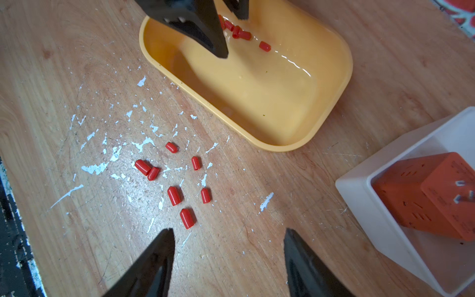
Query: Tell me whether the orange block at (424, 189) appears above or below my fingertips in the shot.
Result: Above.
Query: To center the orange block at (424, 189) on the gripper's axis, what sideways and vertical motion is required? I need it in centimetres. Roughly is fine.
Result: Right 19 cm / down 2 cm.
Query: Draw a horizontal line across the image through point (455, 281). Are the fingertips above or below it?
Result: Above.
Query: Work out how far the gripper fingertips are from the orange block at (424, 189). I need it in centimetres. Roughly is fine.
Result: 20 cm.
